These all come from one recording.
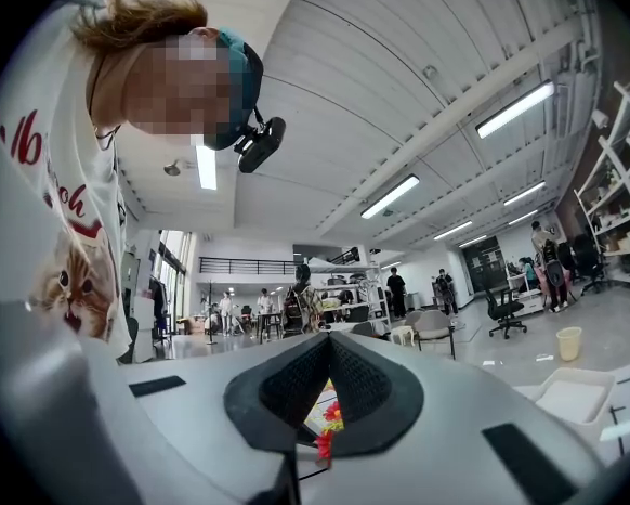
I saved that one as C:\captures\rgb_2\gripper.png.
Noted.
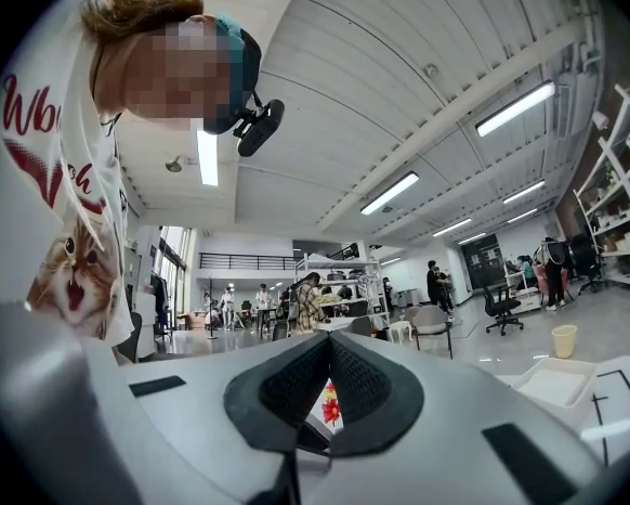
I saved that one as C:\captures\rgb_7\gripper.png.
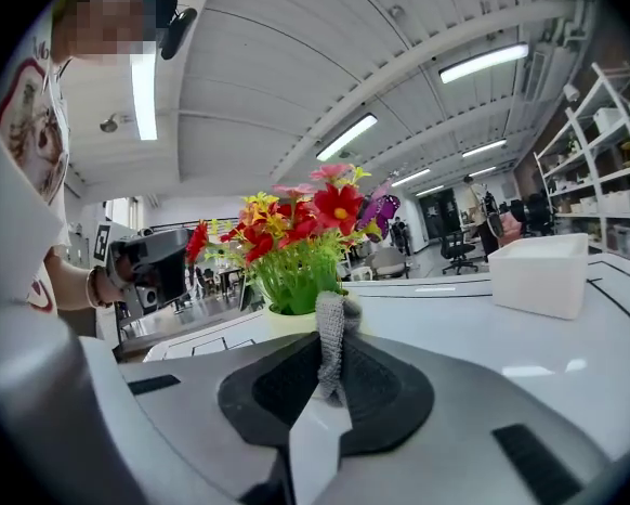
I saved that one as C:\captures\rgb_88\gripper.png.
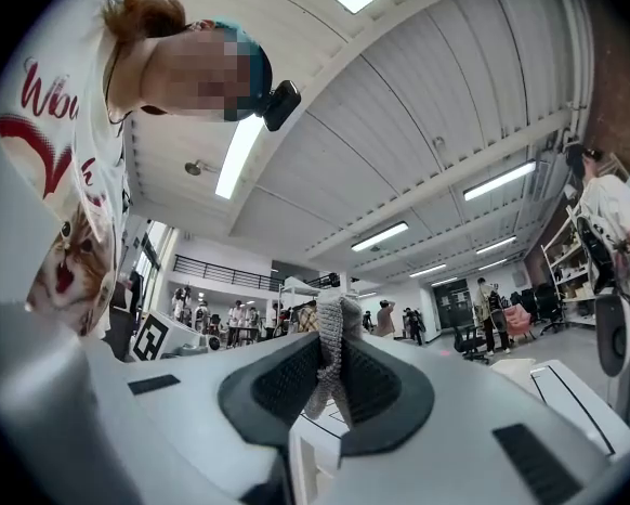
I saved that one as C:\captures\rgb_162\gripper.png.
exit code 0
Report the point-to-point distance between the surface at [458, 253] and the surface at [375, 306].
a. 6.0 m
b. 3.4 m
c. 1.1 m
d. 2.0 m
b. 3.4 m

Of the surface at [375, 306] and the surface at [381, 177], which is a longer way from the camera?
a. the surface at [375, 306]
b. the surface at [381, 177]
a. the surface at [375, 306]

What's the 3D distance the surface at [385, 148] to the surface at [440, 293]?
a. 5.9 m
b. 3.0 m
a. 5.9 m

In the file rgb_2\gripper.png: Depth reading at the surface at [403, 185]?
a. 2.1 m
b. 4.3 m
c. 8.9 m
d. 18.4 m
a. 2.1 m

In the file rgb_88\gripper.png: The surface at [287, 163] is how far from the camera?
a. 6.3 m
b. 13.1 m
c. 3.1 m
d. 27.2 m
c. 3.1 m

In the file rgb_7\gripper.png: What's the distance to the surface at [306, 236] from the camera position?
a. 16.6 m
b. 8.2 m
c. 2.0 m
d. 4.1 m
d. 4.1 m

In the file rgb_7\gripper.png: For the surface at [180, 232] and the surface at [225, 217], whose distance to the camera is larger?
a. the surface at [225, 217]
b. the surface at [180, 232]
b. the surface at [180, 232]

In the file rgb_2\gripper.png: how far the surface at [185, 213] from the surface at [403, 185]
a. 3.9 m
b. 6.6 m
a. 3.9 m

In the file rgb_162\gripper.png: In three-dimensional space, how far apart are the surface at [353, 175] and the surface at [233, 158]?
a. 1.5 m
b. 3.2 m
a. 1.5 m

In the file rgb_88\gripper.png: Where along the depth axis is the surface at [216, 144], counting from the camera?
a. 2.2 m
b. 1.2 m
a. 2.2 m

